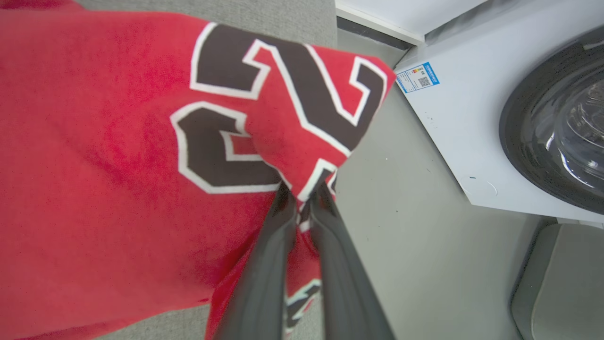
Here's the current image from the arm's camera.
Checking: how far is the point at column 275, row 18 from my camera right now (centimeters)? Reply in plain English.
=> Seen from the camera, the point at column 275, row 18 lies at a depth of 17.2 cm.
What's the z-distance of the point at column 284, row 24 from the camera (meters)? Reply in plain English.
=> The distance between the lens and the point at column 284, row 24 is 0.176 m.
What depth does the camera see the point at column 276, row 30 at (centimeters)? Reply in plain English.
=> Looking through the camera, the point at column 276, row 30 is about 17.2 cm away.
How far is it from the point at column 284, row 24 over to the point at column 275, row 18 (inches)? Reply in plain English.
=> Between the point at column 284, row 24 and the point at column 275, row 18, the distance is 0.3 in.
